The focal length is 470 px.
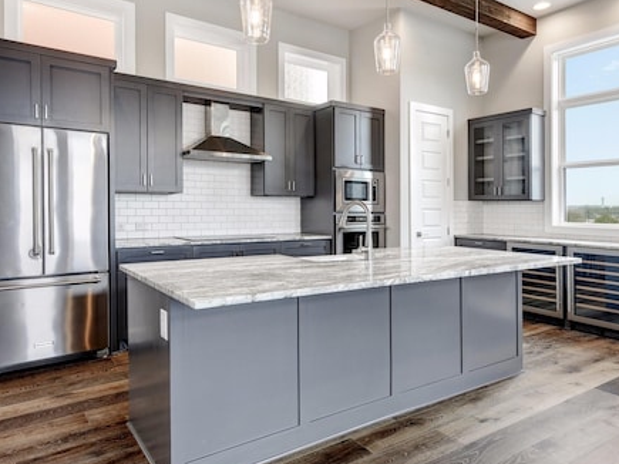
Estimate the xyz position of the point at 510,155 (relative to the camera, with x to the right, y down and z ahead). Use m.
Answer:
(2.46, -0.94, 5.67)

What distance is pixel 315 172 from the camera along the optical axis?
5535mm

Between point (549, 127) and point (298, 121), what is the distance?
2.99 metres

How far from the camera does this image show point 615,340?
4.44 metres

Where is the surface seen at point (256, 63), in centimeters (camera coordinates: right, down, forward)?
(-61, -195, 530)

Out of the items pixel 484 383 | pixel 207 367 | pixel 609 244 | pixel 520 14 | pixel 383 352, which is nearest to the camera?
pixel 207 367

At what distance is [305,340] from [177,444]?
74 centimetres

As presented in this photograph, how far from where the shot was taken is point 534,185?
544 cm

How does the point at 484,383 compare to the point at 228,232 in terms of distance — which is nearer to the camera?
the point at 484,383

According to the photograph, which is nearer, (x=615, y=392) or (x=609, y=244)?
(x=615, y=392)

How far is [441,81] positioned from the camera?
5.84 meters

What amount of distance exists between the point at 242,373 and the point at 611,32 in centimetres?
520

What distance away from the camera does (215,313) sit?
217cm

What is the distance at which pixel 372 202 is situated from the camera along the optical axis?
18.3 feet

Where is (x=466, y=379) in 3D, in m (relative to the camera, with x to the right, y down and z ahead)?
(1.04, 0.97, 3.17)

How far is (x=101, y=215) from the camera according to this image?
386 centimetres

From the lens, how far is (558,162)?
546 centimetres

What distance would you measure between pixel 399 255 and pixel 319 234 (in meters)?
2.20

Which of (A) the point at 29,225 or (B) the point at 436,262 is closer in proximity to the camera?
(B) the point at 436,262

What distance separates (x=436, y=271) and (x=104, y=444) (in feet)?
6.51

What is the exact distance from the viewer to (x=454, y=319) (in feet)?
10.1

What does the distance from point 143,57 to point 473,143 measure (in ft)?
13.5

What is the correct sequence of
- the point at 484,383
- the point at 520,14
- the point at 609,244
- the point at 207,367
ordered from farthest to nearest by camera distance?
1. the point at 520,14
2. the point at 609,244
3. the point at 484,383
4. the point at 207,367
